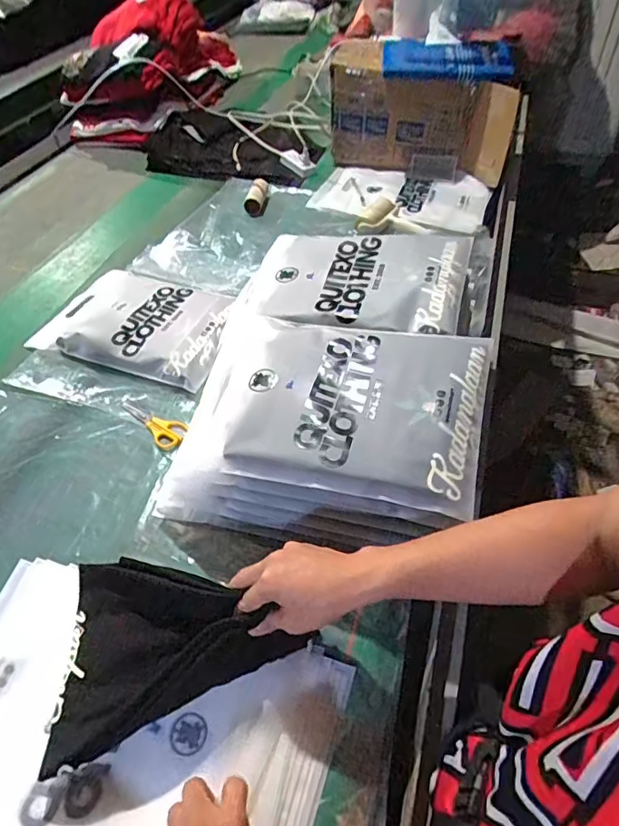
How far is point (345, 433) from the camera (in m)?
0.600
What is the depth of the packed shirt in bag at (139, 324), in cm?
92.1
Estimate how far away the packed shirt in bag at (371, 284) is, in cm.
75.0
